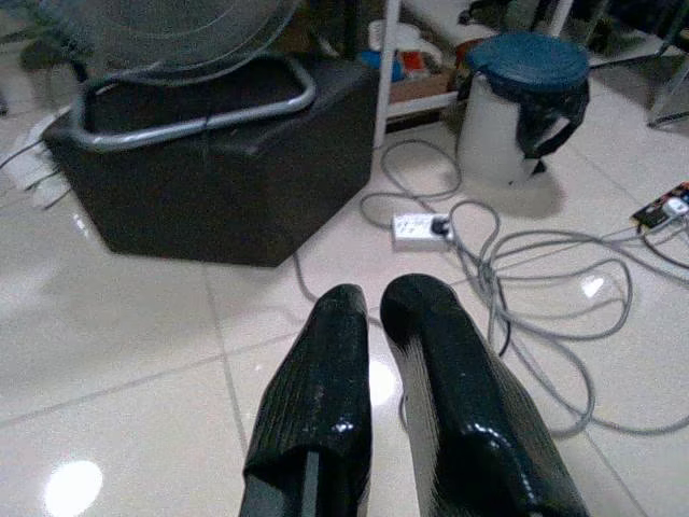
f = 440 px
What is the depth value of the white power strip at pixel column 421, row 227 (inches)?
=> 40.0 in
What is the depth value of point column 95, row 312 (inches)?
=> 34.9 in
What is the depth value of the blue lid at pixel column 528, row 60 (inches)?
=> 38.0 in
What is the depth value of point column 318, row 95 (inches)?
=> 33.2 in
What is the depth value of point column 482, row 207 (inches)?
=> 44.3 in
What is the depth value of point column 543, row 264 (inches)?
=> 39.6 in
